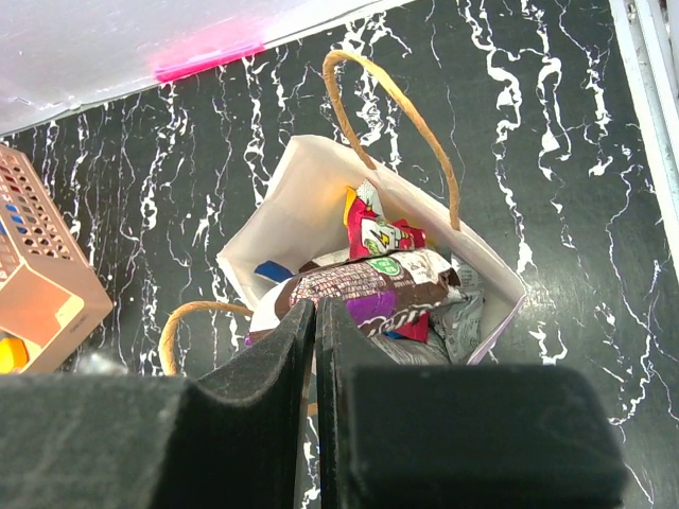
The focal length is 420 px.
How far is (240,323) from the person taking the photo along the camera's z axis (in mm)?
456

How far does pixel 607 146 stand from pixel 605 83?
62 millimetres

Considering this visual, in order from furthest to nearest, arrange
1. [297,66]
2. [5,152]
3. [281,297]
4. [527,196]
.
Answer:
[5,152]
[297,66]
[527,196]
[281,297]

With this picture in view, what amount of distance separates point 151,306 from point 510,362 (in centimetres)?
40.2

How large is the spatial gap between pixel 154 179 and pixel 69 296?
0.625 feet

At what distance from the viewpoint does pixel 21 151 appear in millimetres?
633

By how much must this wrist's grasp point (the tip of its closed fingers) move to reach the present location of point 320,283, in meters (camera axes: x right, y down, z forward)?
(0.000, -0.006, 0.035)

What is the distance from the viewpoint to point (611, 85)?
37.4cm

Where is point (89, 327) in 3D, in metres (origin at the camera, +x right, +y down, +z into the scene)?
(-0.313, 0.086, 0.516)

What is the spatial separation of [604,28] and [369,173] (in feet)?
0.992

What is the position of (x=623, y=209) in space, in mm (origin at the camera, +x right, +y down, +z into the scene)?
(243, -42, 354)

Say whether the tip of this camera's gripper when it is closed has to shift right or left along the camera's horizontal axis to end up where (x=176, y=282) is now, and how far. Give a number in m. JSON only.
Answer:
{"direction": "left", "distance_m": 0.186}

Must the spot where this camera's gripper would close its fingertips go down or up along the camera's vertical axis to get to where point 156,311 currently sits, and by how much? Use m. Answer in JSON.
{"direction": "down", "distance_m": 0.046}

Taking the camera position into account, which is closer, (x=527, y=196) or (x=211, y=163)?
(x=527, y=196)

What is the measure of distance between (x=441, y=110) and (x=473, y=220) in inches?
4.71

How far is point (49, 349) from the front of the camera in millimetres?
495

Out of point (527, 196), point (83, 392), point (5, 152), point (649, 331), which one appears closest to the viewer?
point (83, 392)

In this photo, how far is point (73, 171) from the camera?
58.7 cm

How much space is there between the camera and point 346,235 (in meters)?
0.338

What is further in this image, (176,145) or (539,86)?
(176,145)

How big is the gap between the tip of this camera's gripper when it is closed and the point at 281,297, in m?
0.031

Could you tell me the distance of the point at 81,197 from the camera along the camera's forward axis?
1.881 ft

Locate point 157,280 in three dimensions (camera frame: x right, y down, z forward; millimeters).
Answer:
(-222, 27, 504)

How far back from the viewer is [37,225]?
1.729 ft

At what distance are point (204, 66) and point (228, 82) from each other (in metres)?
0.047

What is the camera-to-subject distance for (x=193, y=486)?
39mm

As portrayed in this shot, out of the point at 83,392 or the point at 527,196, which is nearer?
the point at 83,392
